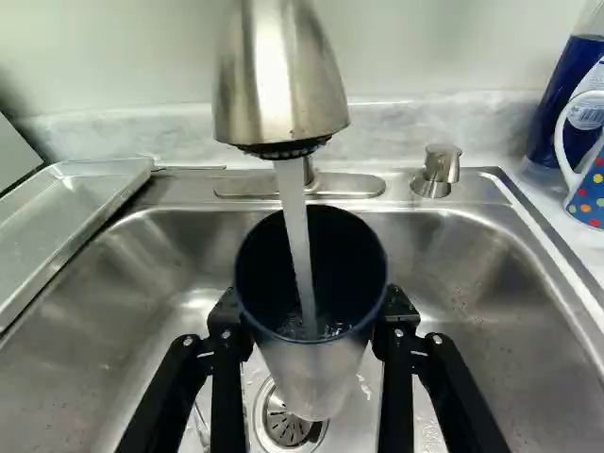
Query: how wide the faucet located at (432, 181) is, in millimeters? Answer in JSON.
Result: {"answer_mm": 44}
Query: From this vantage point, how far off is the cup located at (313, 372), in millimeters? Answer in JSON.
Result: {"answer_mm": 111}
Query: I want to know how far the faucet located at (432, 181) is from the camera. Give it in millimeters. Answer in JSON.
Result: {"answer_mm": 305}
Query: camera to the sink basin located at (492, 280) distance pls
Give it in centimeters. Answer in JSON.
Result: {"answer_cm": 27.7}
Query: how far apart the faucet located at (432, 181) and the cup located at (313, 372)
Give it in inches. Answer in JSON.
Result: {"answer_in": 11.5}
